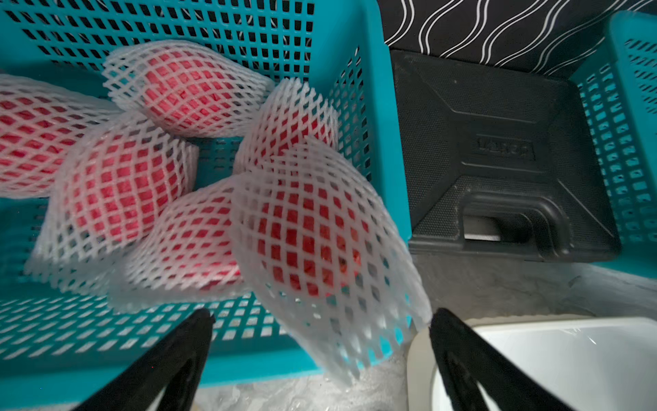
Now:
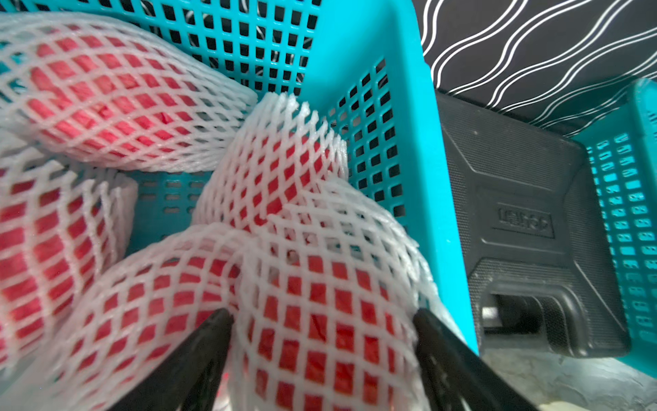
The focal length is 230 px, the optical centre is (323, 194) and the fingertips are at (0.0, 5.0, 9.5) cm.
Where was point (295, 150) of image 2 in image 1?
[299, 113]
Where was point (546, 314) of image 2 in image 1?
[534, 227]
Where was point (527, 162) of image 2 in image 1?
[508, 101]
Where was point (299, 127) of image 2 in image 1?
[301, 99]
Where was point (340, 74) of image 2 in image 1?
[333, 62]
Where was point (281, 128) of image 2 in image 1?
[289, 100]
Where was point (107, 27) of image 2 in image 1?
[184, 46]
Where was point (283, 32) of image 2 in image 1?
[290, 36]
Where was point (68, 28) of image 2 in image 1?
[164, 48]
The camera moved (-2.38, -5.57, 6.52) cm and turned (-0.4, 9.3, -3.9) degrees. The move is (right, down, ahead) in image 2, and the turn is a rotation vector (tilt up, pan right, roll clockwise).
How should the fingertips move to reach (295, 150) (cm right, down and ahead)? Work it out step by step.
Match in image 1: (299, 113)
Lens distortion: small, but non-square pixels can throw off triangulation
Estimated depth ≈ 12.4 cm
Right of the camera ≈ -1.5 cm
Down from the camera ≈ -2.2 cm
From the fingertips = (right, down, depth) − fingertips = (-1.5, -2.2, 12.4) − (0.0, 5.0, 9.5) = (-1.5, -7.2, 2.9) cm
If I closed now, would that point be between the fingertips? no
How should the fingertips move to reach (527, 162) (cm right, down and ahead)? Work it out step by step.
Match in image 1: (508, 101)
Lens distortion: small
Corrected for the turn = (508, 101) rotated by (0.4, -9.3, 3.9) degrees = (459, 119)
Shift in x = 459 − 527 = -68 px
Pixels from centre = 459 − 323 = 136 px
Depth = (focal length × move right − pixels from centre × move ahead) ÷ shift = (230 × (-2.38) − 136 × 6.52) ÷ (-68) = (-547.4 − 886.72) ÷ (-68) = -1434.12 ÷ (-68) = 21.1 cm
Right of the camera = (x − centre x) × depth ÷ focal length = (527 − 323) × 21.1 ÷ 230 = 18.7 cm
Down from the camera = (y − centre y) × depth ÷ focal length = (162 − 194) × 21.1 ÷ 230 = -2.9 cm
From the fingertips = (right, down, depth) − fingertips = (18.7, -2.9, 21.1) − (0.0, 5.0, 9.5) = (18.7, -7.9, 11.6) cm
If I closed now, would that point be between the fingertips? no
